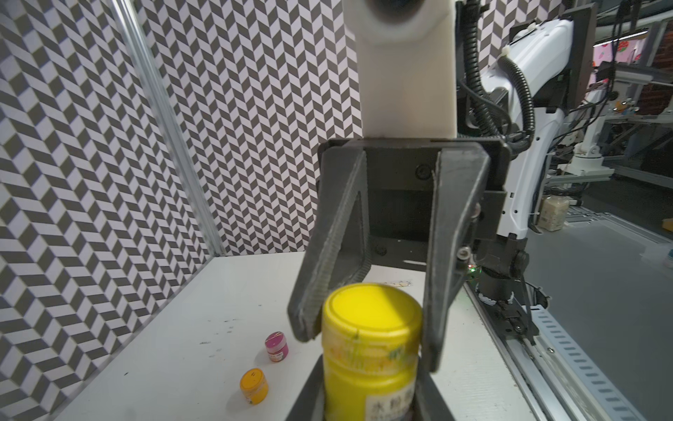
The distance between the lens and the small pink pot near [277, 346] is 0.402 meters.
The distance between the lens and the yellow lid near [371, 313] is 0.079 meters.
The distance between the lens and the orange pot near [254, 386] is 0.344 meters.
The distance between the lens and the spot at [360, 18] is 0.092 meters.
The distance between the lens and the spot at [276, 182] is 0.705 meters.
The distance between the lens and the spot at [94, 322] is 0.436 meters.
